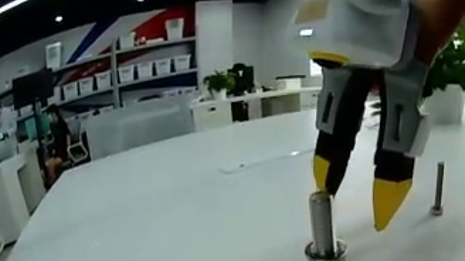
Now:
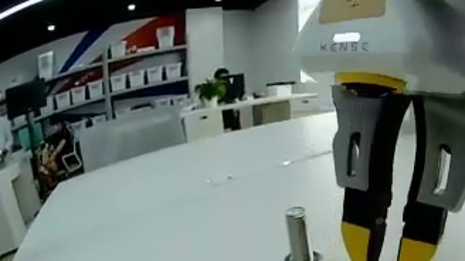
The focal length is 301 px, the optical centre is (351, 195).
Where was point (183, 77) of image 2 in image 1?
[192, 69]
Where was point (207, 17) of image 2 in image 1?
[217, 9]
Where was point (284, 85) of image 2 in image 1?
[293, 79]
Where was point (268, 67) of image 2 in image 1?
[278, 60]
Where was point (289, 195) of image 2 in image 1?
[305, 183]
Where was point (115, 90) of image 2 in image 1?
[123, 81]
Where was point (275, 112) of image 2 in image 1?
[285, 105]
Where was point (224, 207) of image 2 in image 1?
[236, 195]
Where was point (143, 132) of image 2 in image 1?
[152, 121]
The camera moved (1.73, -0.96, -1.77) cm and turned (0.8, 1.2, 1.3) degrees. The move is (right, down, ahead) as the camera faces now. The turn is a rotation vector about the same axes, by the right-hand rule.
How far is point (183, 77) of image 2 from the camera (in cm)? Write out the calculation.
Match in image 1: (192, 69)
Lens distortion: too large to triangulate
Depth by eye: about 471.7 cm
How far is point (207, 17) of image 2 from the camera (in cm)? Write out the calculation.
Match in image 1: (217, 9)
Lens distortion: too large to triangulate
Depth by eye: about 469.5 cm
